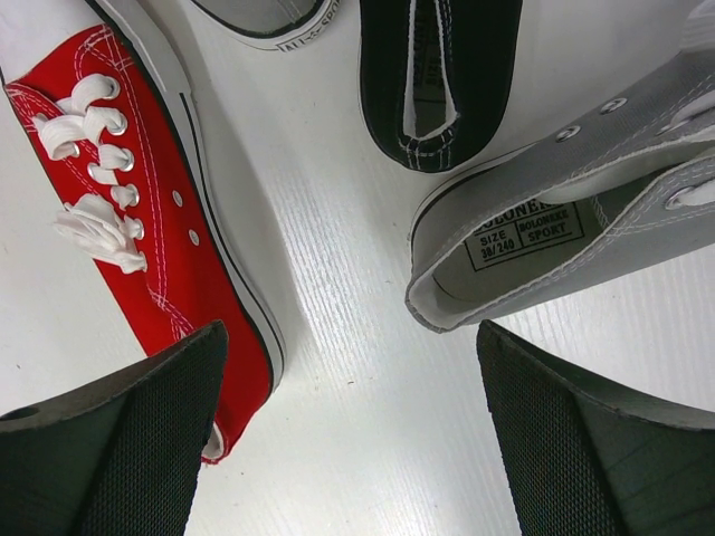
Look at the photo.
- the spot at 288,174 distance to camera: 23 centimeters
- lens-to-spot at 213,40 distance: 22 centimeters
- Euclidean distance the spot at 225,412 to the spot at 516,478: 14 centimeters
